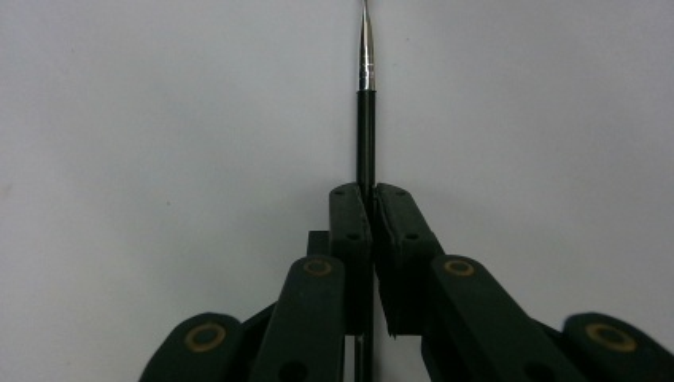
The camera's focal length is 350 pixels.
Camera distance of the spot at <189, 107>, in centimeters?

The spot at <189, 107> sits about 11.3 cm away.

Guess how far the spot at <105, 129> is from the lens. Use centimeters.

About 11.3 cm.

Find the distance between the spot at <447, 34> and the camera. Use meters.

It's 0.113 m away.

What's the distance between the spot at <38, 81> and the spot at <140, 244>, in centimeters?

Estimated: 6.4 cm.

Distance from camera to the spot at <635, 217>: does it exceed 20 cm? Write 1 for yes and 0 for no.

0

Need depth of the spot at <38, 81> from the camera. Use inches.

Maybe 4.5 in.

